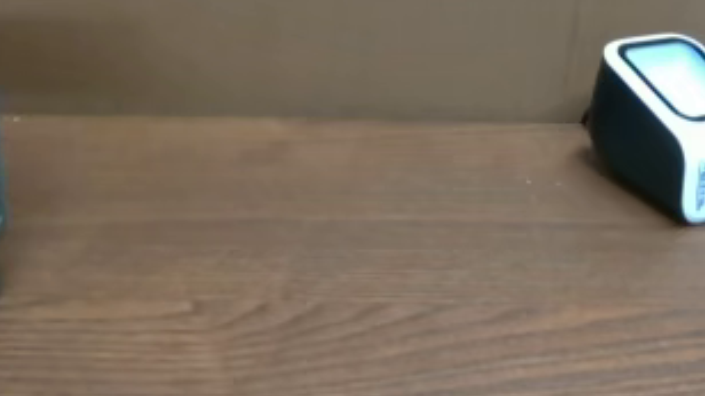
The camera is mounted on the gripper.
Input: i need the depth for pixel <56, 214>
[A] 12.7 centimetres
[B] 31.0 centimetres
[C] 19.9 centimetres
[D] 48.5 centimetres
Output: [D] 48.5 centimetres
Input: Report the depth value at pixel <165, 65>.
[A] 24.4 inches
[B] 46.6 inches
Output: [A] 24.4 inches
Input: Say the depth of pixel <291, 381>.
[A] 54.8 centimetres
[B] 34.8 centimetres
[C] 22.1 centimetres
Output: [B] 34.8 centimetres
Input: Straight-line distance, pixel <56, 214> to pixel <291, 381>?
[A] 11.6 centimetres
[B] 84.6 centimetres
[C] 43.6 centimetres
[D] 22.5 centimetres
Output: [D] 22.5 centimetres
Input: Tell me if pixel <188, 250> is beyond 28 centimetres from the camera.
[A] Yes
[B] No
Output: [A] Yes
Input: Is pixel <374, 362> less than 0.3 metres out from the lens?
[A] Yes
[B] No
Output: [B] No
